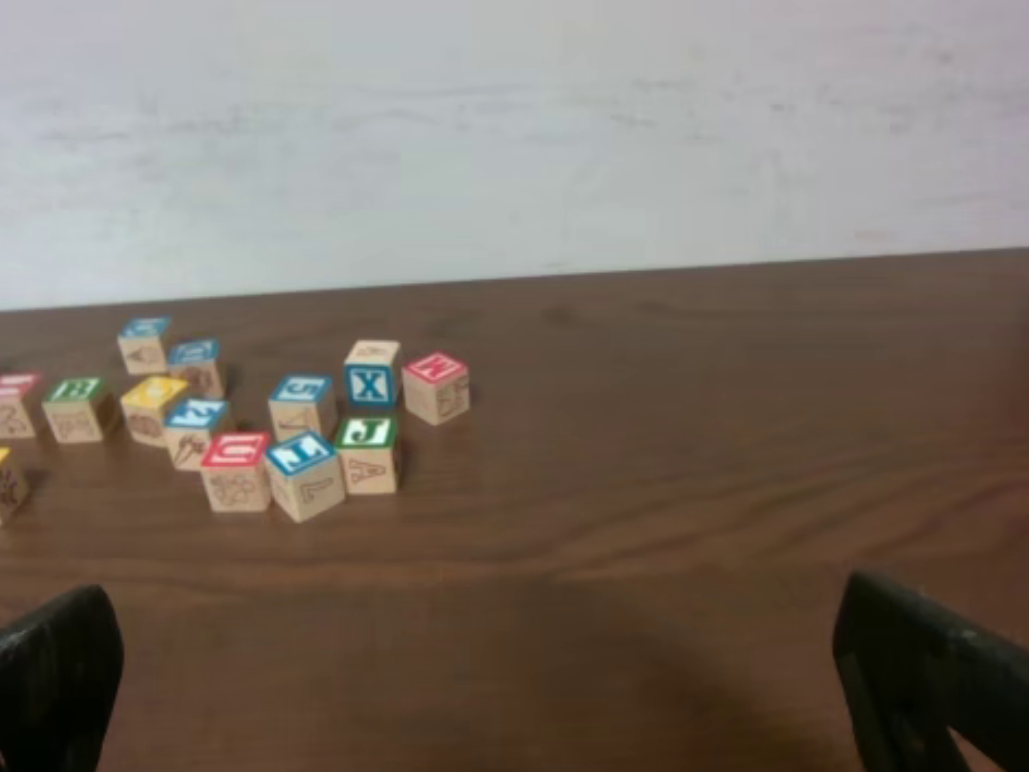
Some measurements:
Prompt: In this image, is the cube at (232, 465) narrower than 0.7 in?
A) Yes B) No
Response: B

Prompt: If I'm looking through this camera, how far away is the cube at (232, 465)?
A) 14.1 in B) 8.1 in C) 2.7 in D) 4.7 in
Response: A

